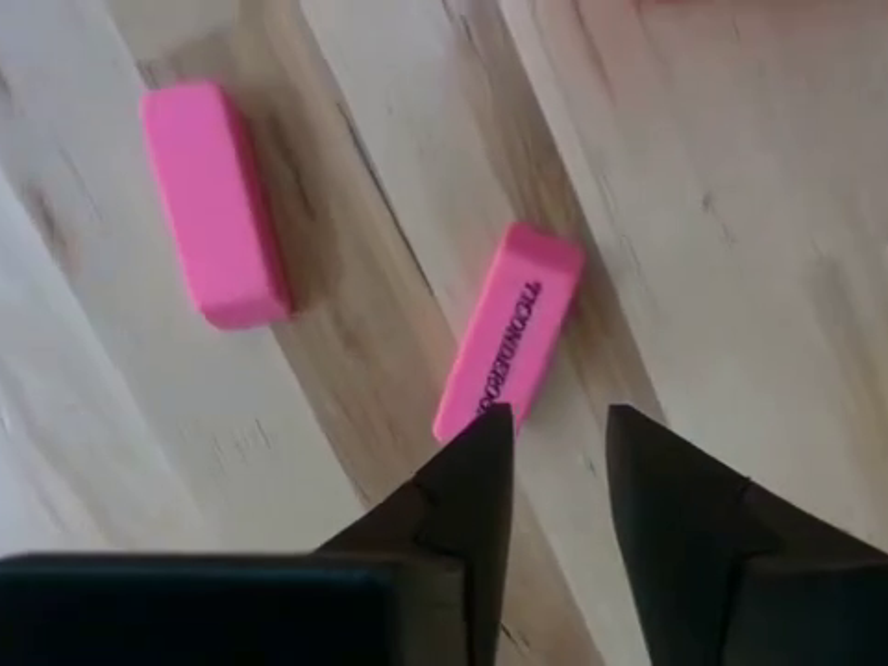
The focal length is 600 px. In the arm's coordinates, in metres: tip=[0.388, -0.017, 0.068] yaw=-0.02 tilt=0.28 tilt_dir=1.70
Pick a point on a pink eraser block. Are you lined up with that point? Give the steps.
Pink eraser block: pixel (198, 147)
Where the gripper would land: (552, 394)
Gap right in the picture: about -0.083 m
Gap up in the picture: about 0.061 m
Picture right, in the arm's axes = (cos(yaw), sin(yaw)) = (cos(-0.02), sin(-0.02)) = (1.000, -0.020)
Picture up, in the arm's axes = (-sin(yaw), cos(yaw)) = (0.020, 1.000)
Move = gap right * picture right + gap up * picture up = -0.083 * (1.000, -0.020) + 0.061 * (0.020, 1.000) = (-0.082, 0.063) m
Goal = tip + move = (0.388, -0.017) + (-0.082, 0.063) = (0.306, 0.046) m
Length of the move = sqrt((-0.082)^2 + 0.063^2) = 0.103 m
Lined up (within 0.02 m)? 0.103 >= 0.02, so no
